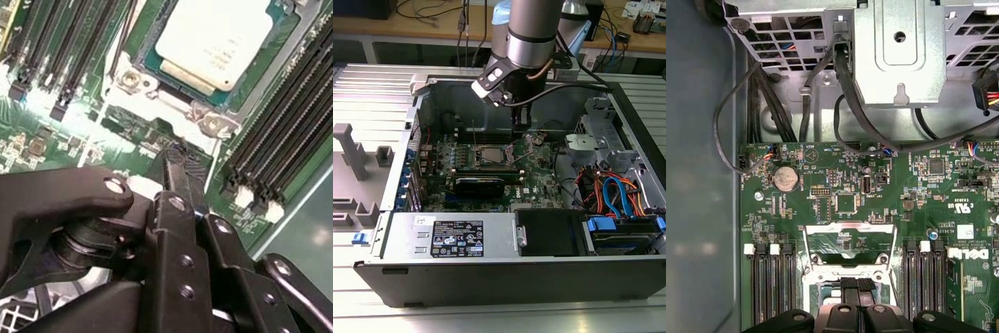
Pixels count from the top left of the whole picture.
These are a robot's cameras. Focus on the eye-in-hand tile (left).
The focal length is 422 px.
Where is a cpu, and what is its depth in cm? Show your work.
Position in the image: (211, 38)
Opposite edges: (176, 3), (256, 55)
Size in the image = √((256 − 176)² + (55 − 3)²) = 95 px
True size ≈ 4.3 cm
Distance from the camera = focal length × true size / size in the image = 422 × 4.3 / 95 = 19.1 cm
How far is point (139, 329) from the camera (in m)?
0.07
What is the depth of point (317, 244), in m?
0.21
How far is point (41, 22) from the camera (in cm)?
18.7
